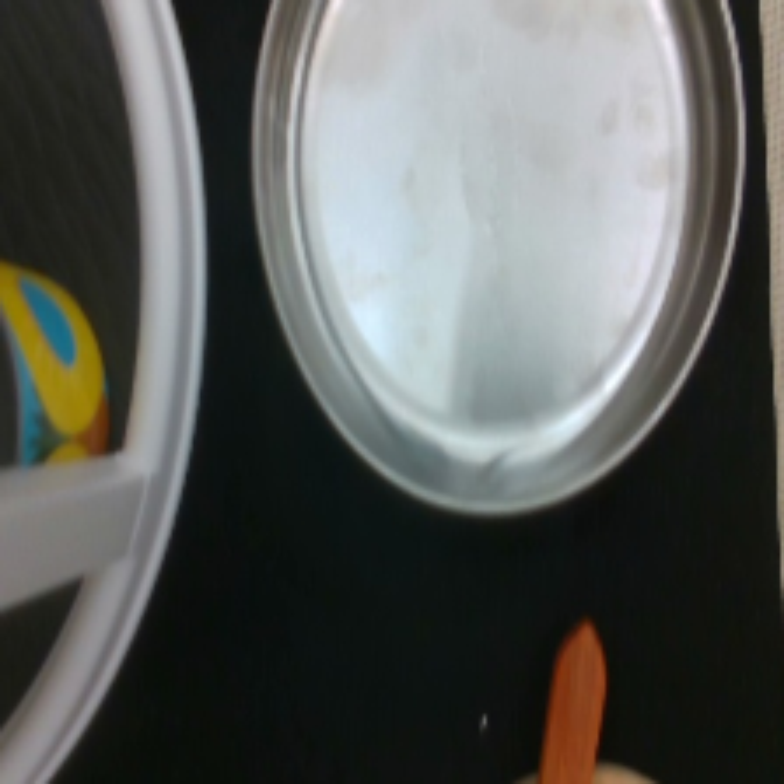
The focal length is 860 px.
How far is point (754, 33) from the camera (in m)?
0.30
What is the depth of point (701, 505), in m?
0.30
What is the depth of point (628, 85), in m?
0.30
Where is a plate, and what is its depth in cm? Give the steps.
Pixel: (502, 236)
Edges: (264, 259), (729, 259)
Size in the image = 729 - 264 = 465 px
Physical size ≈ 15.8 cm
Depth = focal length × physical size / size in the image = 860 × 15.8 / 465 = 29.2 cm
